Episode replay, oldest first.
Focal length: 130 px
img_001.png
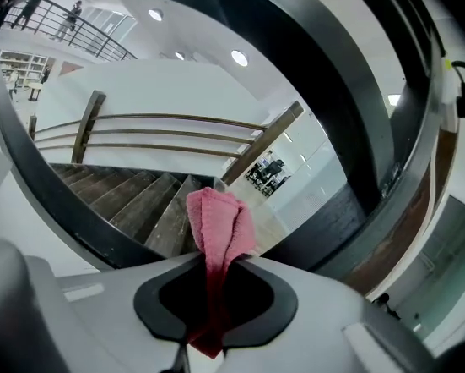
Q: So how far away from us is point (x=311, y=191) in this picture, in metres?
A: 2.463 m
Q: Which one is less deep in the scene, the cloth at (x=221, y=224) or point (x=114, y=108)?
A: The cloth at (x=221, y=224)
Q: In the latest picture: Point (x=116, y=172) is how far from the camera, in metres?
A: 1.044 m
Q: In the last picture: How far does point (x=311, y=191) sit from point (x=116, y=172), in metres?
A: 3.238 m
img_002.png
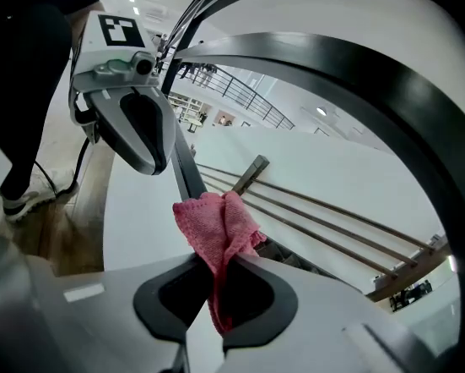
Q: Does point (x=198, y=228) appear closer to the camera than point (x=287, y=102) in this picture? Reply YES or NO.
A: YES
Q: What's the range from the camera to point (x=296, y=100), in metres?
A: 5.290 m
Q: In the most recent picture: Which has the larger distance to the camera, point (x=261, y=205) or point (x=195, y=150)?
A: Point (x=195, y=150)
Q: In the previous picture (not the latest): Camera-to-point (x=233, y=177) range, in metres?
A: 1.322 m
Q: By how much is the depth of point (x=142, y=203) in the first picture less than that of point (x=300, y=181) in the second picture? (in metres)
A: 0.576 m
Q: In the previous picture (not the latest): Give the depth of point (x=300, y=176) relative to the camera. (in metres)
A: 2.572 m
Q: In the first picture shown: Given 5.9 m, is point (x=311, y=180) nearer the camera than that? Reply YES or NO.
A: YES
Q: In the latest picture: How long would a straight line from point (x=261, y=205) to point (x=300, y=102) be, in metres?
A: 6.640 m
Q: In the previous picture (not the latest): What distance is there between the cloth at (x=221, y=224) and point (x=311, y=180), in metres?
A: 3.100 m
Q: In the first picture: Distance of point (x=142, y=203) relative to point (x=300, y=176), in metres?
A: 2.775 m
